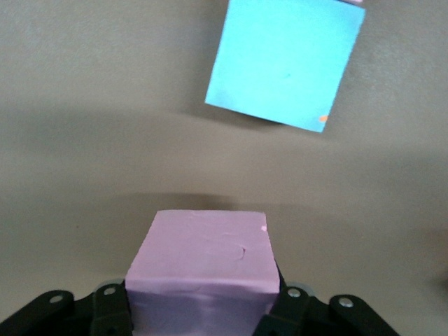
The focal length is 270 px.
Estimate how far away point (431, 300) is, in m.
0.231
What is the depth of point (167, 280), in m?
0.106
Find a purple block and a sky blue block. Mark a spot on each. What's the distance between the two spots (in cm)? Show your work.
Purple block: at (203, 276), depth ≈ 10.8 cm
Sky blue block: at (285, 49), depth ≈ 12.5 cm
Offset across the image ≈ 10.5 cm
Depth offset = 12.5 - 10.8 = 1.7 cm
Straight-line distance = √(offset across the image² + depth offset²) = √(10.5² + 1.7²) = 10.6 cm
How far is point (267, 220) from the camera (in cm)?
21.0
